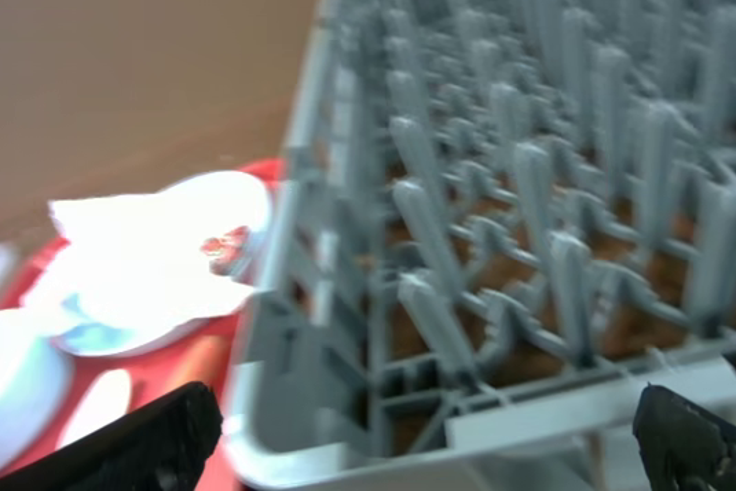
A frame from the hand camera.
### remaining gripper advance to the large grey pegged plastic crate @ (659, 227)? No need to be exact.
13 centimeters

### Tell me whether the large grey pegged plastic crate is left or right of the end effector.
Right

